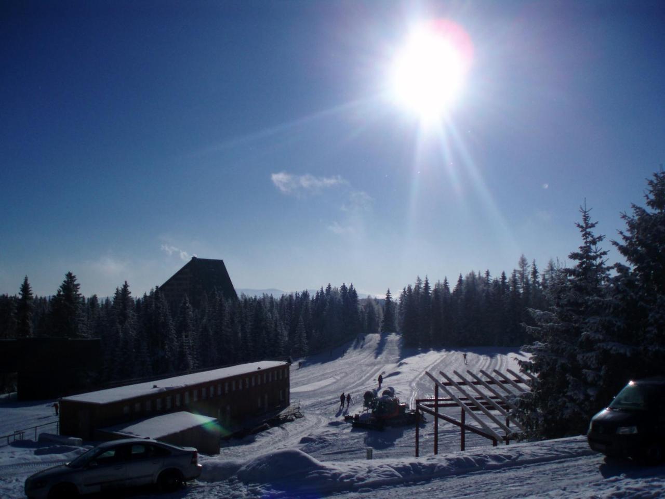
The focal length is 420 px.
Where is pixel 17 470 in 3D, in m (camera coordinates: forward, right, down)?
(12.43, -9.23, 6.47)

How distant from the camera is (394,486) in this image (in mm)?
8789

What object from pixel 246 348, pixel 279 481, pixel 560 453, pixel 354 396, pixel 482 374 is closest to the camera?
pixel 279 481

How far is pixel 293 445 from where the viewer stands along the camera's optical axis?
27328 millimetres

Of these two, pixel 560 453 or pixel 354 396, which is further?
pixel 354 396

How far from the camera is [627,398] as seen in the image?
10.0 meters

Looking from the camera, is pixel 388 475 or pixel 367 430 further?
pixel 367 430

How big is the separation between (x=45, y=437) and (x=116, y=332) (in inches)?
1541

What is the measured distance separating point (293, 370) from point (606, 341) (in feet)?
186

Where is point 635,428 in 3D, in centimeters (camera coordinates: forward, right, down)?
(910, 651, 383)

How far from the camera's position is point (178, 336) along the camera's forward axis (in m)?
62.5

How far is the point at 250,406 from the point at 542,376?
26580 mm

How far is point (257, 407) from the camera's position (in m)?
38.2

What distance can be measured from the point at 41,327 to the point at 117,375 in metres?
22.6

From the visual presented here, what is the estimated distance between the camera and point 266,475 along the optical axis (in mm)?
9086

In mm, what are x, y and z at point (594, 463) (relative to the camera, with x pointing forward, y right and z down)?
(9680, 5978, 4886)

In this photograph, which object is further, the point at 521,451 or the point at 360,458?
the point at 360,458

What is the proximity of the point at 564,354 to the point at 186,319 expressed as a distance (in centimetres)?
5719

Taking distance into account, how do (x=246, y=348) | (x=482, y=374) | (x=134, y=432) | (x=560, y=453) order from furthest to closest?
(x=246, y=348)
(x=482, y=374)
(x=134, y=432)
(x=560, y=453)

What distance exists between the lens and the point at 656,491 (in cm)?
738

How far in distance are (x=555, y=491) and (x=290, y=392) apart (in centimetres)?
4242

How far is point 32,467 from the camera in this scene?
502 inches

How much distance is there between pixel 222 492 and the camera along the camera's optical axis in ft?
28.4
